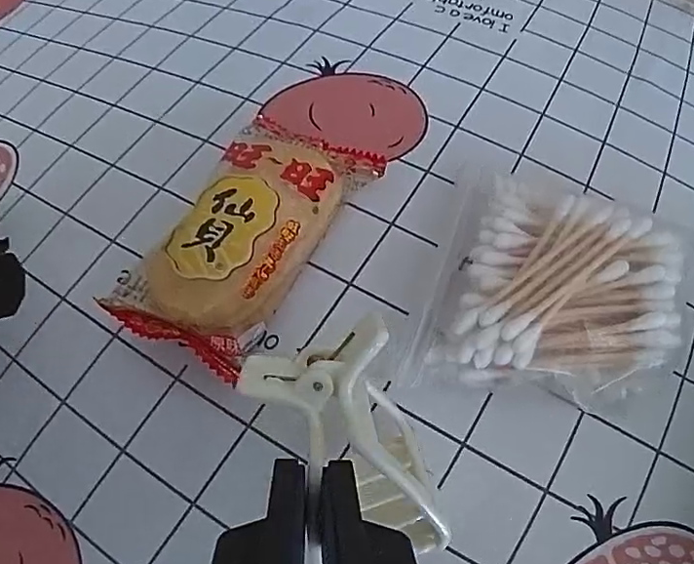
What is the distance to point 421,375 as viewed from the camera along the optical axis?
7.18 inches

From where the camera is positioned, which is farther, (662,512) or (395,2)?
(395,2)

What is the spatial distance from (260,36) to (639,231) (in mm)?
198

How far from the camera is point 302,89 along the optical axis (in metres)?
0.253

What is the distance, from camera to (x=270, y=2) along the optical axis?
29.4cm

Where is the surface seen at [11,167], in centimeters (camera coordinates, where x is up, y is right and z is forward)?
(5.4, -15.2, 24.0)

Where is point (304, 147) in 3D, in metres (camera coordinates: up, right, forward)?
(0.046, -0.014, 0.202)

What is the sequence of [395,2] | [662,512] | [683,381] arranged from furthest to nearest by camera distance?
1. [395,2]
2. [683,381]
3. [662,512]

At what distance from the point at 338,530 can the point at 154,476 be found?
3.81 inches

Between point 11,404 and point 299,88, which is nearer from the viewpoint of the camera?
point 11,404

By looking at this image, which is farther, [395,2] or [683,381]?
[395,2]

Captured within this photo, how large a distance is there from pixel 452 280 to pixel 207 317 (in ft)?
0.241

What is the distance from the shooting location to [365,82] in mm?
255

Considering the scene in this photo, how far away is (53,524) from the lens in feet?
0.517

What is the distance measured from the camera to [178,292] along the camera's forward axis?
0.171m

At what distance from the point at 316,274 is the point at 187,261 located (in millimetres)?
47

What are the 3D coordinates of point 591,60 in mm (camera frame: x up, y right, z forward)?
(108, 120, 263)

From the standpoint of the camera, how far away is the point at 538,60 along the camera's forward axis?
0.262 meters

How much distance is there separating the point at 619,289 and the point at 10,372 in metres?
0.203

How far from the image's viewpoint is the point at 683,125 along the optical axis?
24.0 cm

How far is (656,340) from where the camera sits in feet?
0.521

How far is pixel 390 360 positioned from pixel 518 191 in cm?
7.1

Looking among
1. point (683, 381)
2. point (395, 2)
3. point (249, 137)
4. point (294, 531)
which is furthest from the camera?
point (395, 2)
